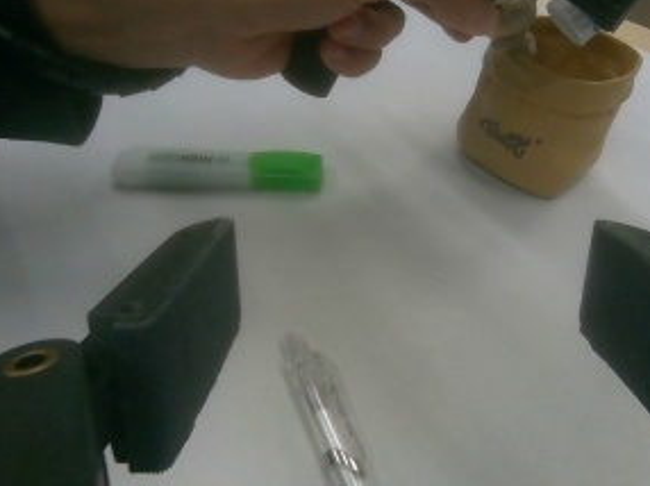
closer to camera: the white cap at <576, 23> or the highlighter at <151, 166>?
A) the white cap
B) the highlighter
A
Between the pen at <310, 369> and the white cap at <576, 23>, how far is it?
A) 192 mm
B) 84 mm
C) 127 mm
A
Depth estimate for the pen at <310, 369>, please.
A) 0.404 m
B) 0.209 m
B
